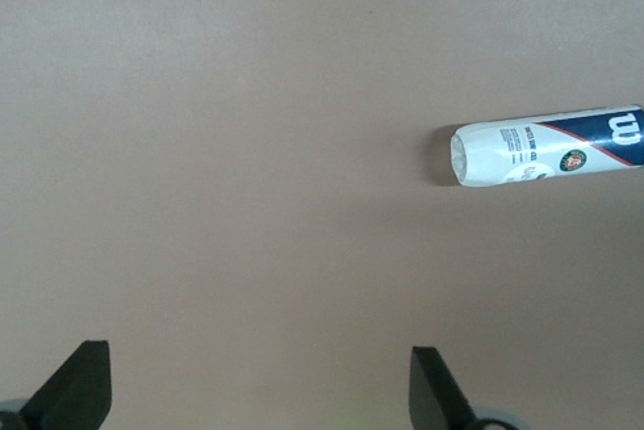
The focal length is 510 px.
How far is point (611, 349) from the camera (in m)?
0.697
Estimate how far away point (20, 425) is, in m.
0.105
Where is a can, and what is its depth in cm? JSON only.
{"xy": [614, 138], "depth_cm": 56.4}
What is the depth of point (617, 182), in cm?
65.0
